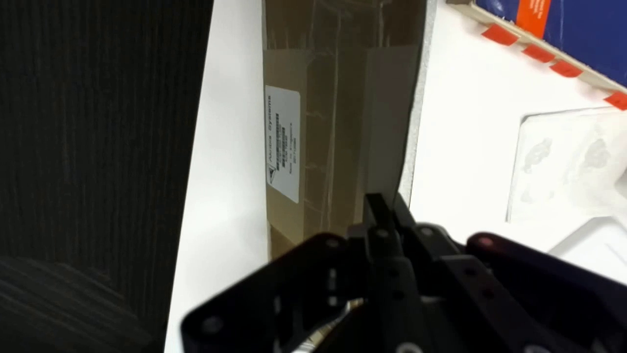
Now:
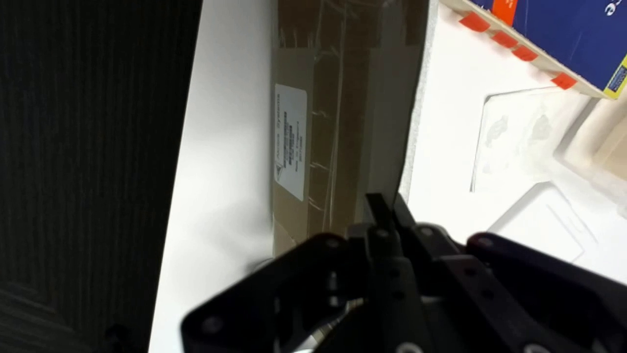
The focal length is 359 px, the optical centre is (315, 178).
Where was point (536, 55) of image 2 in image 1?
[579, 70]
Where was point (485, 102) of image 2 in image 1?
[521, 122]
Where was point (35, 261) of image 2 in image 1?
[110, 251]
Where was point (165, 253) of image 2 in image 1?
[179, 258]
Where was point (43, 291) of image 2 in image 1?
[115, 278]
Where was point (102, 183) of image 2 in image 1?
[168, 185]
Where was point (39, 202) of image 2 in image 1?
[116, 198]
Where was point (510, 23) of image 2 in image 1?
[541, 36]
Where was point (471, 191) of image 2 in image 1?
[506, 221]
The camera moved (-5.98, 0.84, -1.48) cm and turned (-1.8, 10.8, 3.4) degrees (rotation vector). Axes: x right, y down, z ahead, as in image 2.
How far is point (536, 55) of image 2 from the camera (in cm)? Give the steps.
Match in image 1: (579, 70)
Lens distortion: small
Without the rotation = (579, 70) rotated by (1.8, -10.8, -3.4) degrees = (482, 58)
Parallax in x = 482 - 536 = -54 px
Pixels from centre = 482 - 315 = 167 px
Depth = (focal length * move right - pixels from centre * move ahead) / parallax = (359 * (-5.98) - 167 * (-1.48)) / (-54) = (-2146.82 - (-247.16)) / (-54) = -1899.66 / (-54) = 35.2 cm
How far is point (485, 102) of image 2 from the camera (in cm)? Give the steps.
Match in image 1: (521, 122)
Lens distortion: small
Without the rotation = (521, 122) rotated by (1.8, -10.8, -3.4) degrees = (436, 106)
Parallax in x = 436 - 485 = -49 px
Pixels from centre = 436 - 315 = 121 px
Depth = (focal length * move right - pixels from centre * move ahead) / parallax = (359 * (-5.98) - 121 * (-1.48)) / (-49) = (-2146.82 - (-179.08)) / (-49) = -1967.74 / (-49) = 40.2 cm
